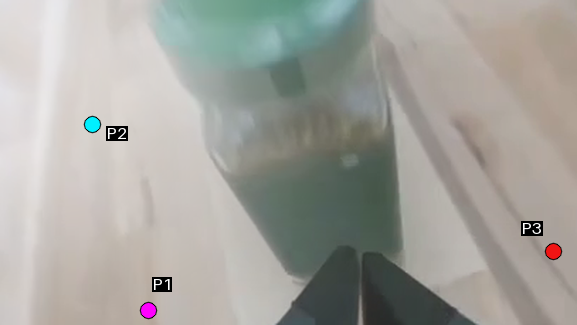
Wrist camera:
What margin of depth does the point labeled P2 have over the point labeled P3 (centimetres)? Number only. 9.5
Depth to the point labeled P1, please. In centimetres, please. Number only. 17.6
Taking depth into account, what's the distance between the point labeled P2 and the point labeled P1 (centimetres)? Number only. 11.3
